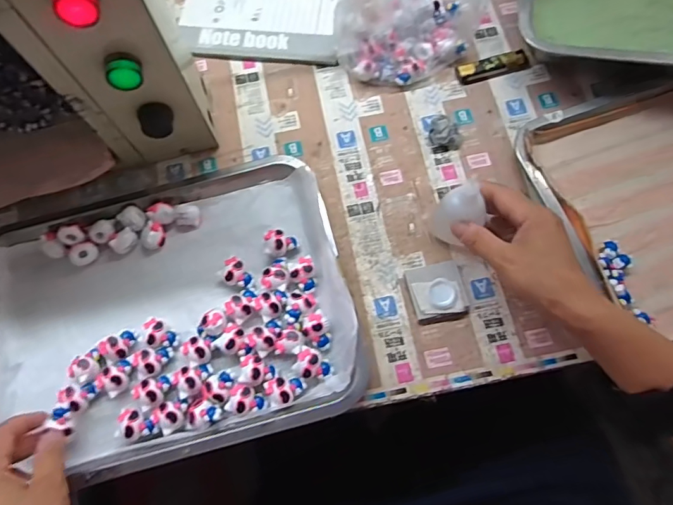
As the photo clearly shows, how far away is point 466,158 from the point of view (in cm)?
49.5

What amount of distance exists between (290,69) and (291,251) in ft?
0.749

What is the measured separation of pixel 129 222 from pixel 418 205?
0.293 m

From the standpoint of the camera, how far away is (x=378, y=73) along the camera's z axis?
51.0 cm

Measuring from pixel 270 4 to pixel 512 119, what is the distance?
317mm

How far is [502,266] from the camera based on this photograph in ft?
1.251

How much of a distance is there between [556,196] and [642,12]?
25.4 cm

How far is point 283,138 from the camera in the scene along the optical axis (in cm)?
50.3

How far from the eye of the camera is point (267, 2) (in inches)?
21.70

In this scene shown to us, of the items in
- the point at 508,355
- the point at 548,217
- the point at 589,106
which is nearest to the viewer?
the point at 548,217

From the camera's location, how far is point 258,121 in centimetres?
51.0

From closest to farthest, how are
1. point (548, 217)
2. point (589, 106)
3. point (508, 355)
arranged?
1. point (548, 217)
2. point (508, 355)
3. point (589, 106)

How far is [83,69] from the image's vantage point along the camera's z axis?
35.7 cm

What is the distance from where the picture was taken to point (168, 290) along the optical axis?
448 mm

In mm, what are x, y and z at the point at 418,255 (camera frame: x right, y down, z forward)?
(81, 3, 457)

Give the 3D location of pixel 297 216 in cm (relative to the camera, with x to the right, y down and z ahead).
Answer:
(-4.0, -3.7, 46.8)

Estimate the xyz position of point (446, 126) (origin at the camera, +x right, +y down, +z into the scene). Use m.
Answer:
(0.116, -0.133, 0.485)

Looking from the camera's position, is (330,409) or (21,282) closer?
(330,409)

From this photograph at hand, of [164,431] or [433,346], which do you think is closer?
[164,431]

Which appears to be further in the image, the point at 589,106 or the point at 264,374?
the point at 589,106

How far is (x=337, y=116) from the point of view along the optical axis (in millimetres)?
509

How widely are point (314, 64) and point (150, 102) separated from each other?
0.676 feet

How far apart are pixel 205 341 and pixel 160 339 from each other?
0.136 feet
